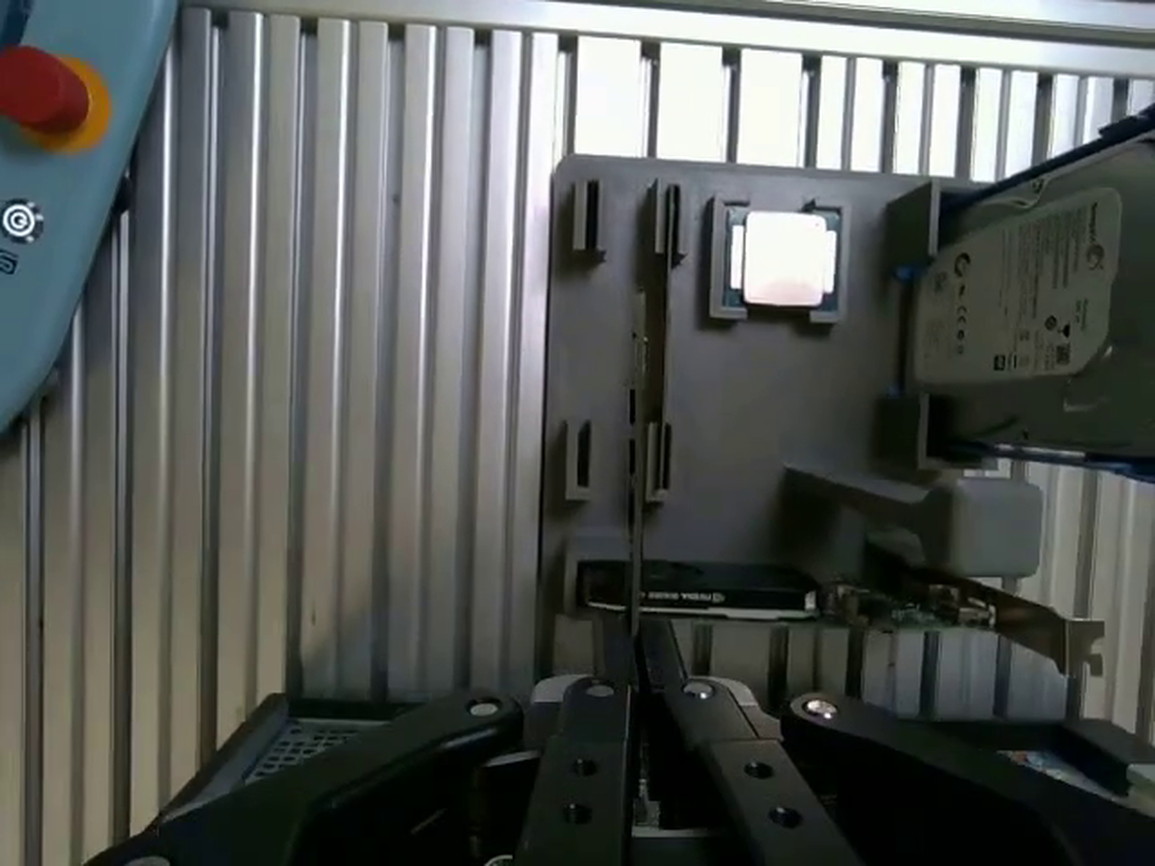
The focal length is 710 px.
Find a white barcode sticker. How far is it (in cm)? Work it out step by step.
Pixel: (1013, 302)
Endpoints: (1011, 216), (1024, 378)
Apparent size = √((1024 − 1011)² + (378 − 216)²) = 163 px
Physical size ≈ 6.3 cm
Depth = focal length × physical size / apparent size = 710 × 6.3 / 163 = 27.4 cm
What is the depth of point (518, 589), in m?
0.346
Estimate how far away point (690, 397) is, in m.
0.340
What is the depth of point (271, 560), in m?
0.336
